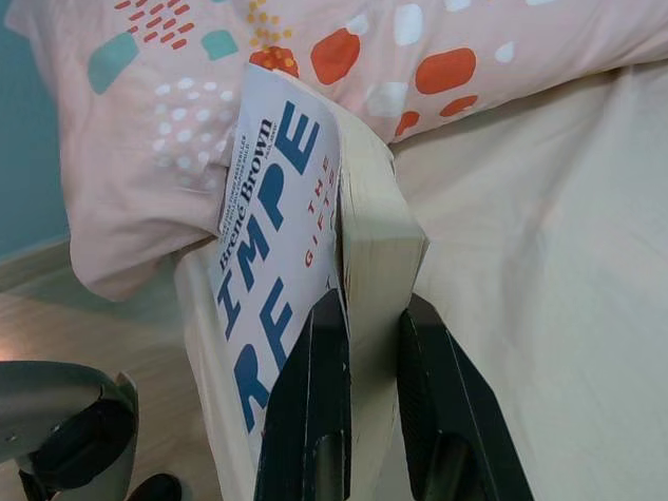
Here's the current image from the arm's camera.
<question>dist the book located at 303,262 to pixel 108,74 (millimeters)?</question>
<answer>178 mm.</answer>
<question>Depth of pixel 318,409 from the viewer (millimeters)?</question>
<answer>70 mm.</answer>
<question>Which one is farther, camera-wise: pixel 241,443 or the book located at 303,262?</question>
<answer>Pixel 241,443.</answer>
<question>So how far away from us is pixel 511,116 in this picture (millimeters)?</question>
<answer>330 mm.</answer>
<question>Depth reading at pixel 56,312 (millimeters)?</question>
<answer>850 mm.</answer>
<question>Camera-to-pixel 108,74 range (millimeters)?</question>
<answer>247 mm.</answer>
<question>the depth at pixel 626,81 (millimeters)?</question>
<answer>337 mm.</answer>
